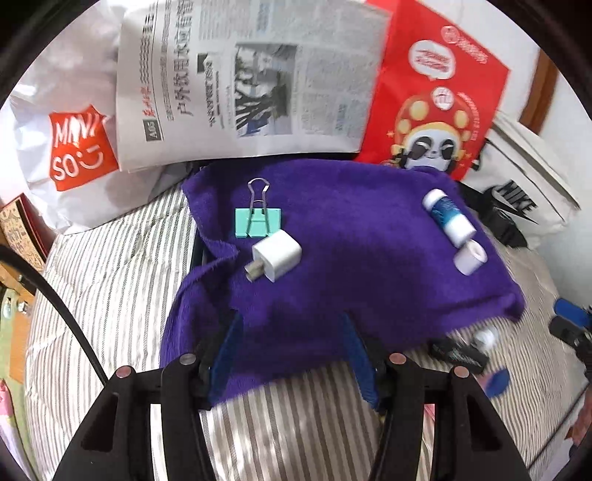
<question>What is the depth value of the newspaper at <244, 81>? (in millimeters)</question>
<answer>Estimated at 166 mm.</answer>
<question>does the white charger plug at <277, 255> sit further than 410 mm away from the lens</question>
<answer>No.</answer>
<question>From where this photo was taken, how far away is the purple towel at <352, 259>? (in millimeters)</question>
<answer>About 207 mm from the camera.</answer>
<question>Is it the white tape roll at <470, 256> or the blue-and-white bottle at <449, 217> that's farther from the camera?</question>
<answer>It would be the blue-and-white bottle.</answer>
